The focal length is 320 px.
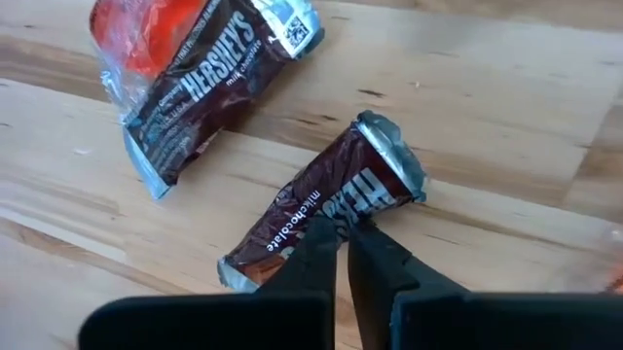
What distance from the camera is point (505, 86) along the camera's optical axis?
6.7cm

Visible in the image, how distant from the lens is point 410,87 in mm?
73

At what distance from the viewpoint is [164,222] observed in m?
0.11

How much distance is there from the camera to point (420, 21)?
69 millimetres

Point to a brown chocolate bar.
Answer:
(321,206)

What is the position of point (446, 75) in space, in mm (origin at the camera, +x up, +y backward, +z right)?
(22, -70, 29)

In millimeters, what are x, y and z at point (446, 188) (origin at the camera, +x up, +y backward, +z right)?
(-3, -78, 32)

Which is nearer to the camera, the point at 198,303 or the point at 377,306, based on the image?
the point at 198,303

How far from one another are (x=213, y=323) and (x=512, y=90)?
71 mm

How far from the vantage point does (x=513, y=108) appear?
0.07m

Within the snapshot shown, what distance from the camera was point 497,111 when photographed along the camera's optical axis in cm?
6.9

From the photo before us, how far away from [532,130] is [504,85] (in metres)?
0.01

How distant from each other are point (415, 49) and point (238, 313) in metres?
0.06

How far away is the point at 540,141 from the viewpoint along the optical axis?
0.07 m

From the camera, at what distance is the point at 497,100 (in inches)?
2.69

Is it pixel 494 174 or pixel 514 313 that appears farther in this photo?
pixel 494 174

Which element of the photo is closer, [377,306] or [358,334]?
[377,306]
